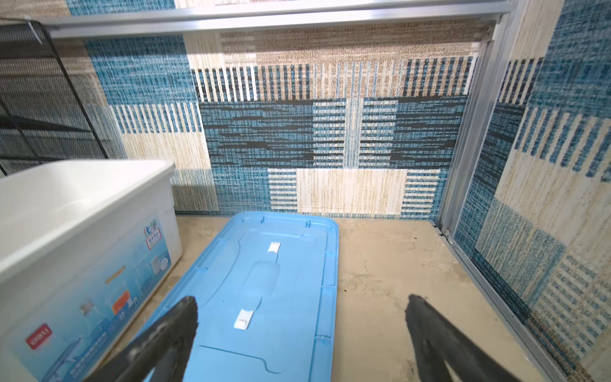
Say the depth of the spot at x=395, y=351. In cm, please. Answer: approx. 26.3 centimeters
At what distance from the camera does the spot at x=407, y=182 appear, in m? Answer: approx. 0.499 meters
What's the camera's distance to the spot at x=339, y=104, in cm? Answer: approx. 44.8 centimeters
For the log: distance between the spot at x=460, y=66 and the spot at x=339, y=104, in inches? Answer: approx. 9.0 inches
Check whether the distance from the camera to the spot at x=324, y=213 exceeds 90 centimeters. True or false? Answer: false
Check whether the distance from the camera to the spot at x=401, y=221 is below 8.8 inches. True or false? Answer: false
